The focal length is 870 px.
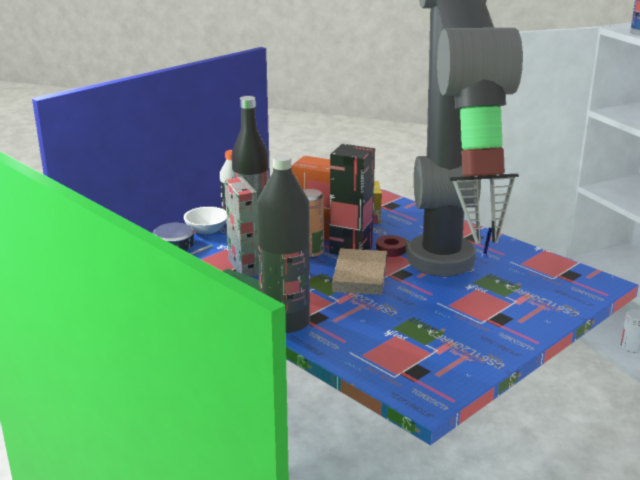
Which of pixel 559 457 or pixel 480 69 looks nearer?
pixel 480 69

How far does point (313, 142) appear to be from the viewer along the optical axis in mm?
4469

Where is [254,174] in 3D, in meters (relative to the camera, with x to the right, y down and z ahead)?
(-0.135, -0.135, 1.793)

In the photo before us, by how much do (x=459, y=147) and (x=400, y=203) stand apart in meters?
0.410

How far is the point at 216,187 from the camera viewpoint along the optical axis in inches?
90.77

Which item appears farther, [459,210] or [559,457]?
[559,457]

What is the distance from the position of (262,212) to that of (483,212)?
131.9 centimetres

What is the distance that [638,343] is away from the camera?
2.691 meters

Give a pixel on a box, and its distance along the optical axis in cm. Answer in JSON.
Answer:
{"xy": [351, 197], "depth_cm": 172.8}

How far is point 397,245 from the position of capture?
179.4 centimetres

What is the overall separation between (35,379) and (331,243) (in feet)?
2.068

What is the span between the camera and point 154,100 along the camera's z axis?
2078 mm

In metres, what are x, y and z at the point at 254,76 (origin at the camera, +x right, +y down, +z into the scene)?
(-0.171, -0.426, 2.276)

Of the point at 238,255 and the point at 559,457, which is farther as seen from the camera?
the point at 559,457

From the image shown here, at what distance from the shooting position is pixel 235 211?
1665 mm

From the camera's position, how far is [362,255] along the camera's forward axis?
174.3cm

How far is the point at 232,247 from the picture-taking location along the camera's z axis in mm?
1732

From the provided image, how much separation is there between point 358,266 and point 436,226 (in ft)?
0.559
